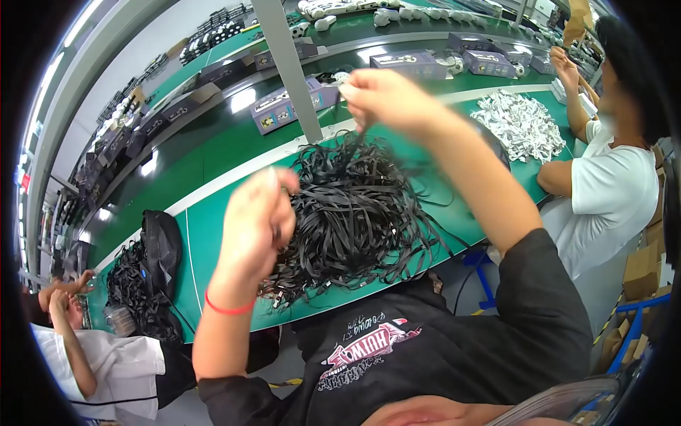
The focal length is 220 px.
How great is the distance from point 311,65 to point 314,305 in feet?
3.92

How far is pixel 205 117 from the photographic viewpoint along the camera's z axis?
61.7cm

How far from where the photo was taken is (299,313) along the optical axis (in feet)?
1.23

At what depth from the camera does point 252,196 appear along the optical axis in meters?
0.21

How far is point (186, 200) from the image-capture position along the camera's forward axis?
0.48m

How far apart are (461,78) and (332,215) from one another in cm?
66.3

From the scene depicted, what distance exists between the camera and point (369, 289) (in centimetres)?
37.9

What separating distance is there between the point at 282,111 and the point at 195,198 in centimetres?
31.8

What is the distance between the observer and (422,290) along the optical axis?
507mm

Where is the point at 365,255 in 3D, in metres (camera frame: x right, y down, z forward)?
(0.033, 0.071, 0.377)

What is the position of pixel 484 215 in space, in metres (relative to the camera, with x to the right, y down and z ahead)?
(0.203, 0.000, 0.276)

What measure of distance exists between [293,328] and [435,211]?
0.50 meters

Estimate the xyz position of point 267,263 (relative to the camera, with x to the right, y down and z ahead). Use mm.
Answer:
(-88, 53, 227)

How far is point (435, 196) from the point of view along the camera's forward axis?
1.397 ft

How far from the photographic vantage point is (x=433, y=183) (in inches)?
17.38

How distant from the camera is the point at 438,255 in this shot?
389mm

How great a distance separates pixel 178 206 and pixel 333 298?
48.5 centimetres
